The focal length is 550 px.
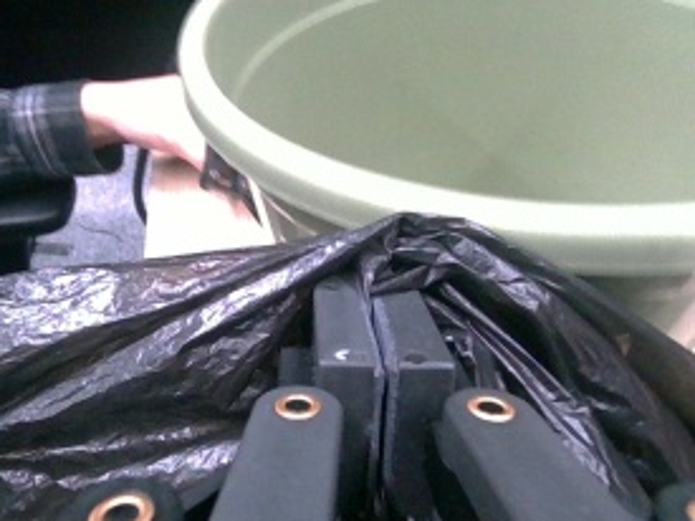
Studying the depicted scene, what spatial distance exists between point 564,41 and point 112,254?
132.7 cm

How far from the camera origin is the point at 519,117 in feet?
0.970

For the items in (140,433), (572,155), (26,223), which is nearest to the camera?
(140,433)

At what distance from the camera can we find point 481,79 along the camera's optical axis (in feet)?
0.949

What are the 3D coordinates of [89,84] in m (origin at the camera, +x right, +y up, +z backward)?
(-0.199, 0.135, -0.411)

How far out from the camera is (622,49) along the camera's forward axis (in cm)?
25.7

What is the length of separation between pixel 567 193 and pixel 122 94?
318 mm

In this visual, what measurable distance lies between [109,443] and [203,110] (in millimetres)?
98

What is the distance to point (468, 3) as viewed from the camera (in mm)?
273

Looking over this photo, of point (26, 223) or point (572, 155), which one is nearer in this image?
point (572, 155)

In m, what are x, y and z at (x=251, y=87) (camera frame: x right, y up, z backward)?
(-0.040, 0.072, -0.228)

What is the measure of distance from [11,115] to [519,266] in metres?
0.432

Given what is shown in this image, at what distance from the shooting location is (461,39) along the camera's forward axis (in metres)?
0.280

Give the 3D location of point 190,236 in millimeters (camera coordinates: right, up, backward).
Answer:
(-116, 18, -398)

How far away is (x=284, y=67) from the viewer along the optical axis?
0.246 metres

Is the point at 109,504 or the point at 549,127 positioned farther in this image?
the point at 549,127

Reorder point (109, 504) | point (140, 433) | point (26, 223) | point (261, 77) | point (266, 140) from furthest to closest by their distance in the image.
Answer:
point (26, 223), point (261, 77), point (266, 140), point (140, 433), point (109, 504)

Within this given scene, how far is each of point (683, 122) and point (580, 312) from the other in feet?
0.656

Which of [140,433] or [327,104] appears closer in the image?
[140,433]

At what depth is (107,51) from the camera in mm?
1175

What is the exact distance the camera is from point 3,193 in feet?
1.434

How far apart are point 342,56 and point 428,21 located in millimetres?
47

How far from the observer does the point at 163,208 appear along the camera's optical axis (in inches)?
16.66
